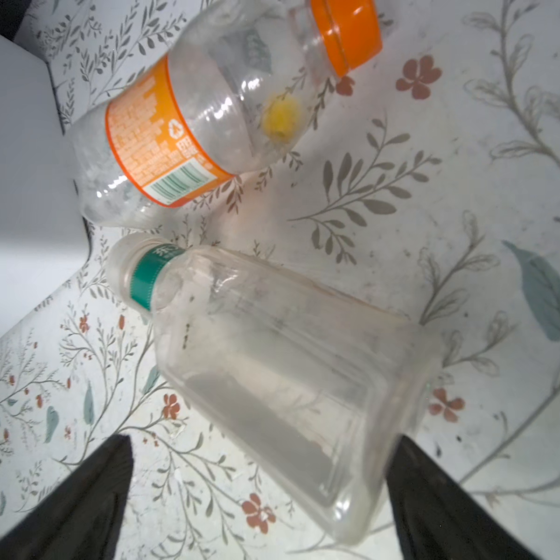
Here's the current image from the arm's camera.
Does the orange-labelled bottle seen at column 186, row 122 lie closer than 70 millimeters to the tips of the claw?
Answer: No.
